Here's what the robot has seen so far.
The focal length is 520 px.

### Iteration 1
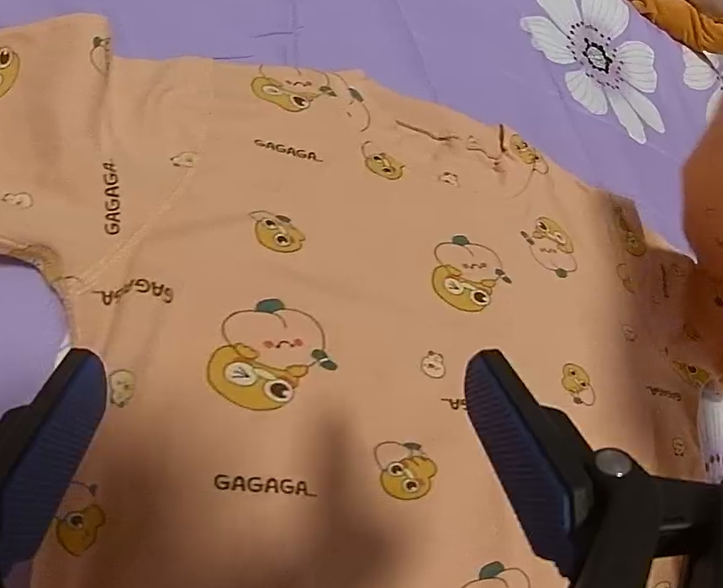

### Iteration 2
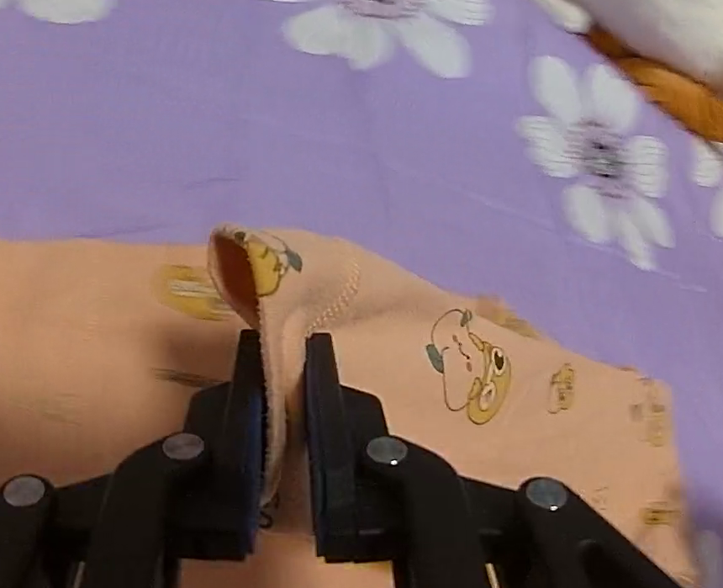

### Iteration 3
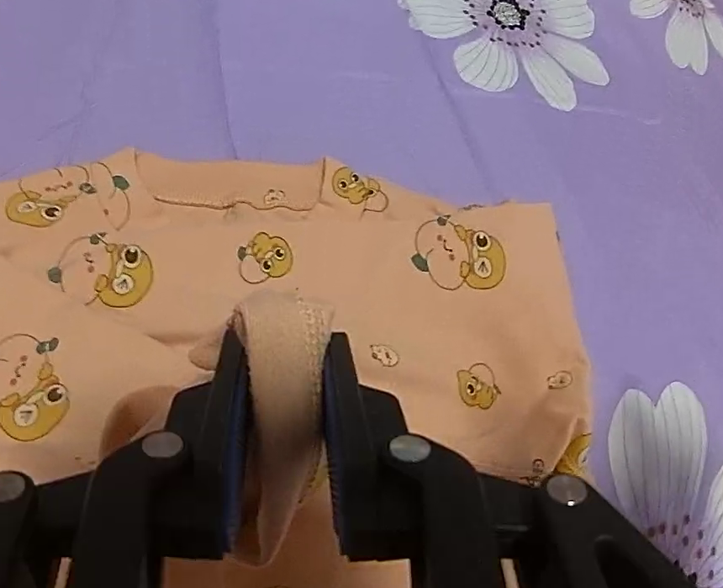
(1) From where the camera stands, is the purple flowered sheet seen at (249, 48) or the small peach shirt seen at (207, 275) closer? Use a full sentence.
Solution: The nearer to the camera, of the purple flowered sheet seen at (249, 48) and the small peach shirt seen at (207, 275), is the small peach shirt.
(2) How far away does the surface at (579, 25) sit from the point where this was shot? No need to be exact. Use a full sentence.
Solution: The depth at the surface at (579, 25) is 46 centimetres.
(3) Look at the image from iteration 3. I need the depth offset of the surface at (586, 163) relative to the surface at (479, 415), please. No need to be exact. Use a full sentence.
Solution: Relative to the camera, the surface at (586, 163) is deeper than the surface at (479, 415) by 13 centimetres.
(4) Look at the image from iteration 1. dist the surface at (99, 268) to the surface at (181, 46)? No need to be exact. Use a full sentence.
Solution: The Euclidean distance from the surface at (99, 268) to the surface at (181, 46) measures 16 centimetres.
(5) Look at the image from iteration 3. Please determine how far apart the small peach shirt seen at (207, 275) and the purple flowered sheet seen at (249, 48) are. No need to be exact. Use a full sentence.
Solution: The small peach shirt seen at (207, 275) and the purple flowered sheet seen at (249, 48) are 19 centimetres apart.
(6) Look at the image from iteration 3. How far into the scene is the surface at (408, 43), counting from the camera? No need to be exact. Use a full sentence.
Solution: The distance between the lens and the surface at (408, 43) is 37 centimetres.
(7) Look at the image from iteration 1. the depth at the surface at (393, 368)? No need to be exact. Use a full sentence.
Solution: The surface at (393, 368) appears at a camera distance of 20 centimetres.
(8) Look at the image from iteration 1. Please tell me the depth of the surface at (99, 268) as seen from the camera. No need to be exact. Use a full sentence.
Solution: The camera sees the surface at (99, 268) at a depth of 16 centimetres.
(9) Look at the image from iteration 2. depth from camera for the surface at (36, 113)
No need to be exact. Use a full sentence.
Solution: In camera coordinates, the surface at (36, 113) has a depth of 21 centimetres.
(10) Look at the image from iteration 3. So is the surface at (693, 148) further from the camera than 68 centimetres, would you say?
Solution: No.
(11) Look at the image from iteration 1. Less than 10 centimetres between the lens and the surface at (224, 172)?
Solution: No.
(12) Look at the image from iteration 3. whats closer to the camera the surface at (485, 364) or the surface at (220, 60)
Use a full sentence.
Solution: Between the surface at (485, 364) and the surface at (220, 60), the one that comes first in depth is the surface at (485, 364).
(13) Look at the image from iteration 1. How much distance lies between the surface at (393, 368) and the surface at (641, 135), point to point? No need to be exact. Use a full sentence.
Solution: The distance separating the surface at (393, 368) and the surface at (641, 135) is roughly 44 centimetres.
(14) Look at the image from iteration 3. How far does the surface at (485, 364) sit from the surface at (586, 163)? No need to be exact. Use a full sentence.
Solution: The distance from the surface at (586, 163) to the surface at (485, 364) is 20 centimetres.
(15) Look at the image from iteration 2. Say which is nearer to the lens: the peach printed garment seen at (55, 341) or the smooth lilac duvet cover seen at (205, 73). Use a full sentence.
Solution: Between the peach printed garment seen at (55, 341) and the smooth lilac duvet cover seen at (205, 73), the one that comes first in depth is the peach printed garment.
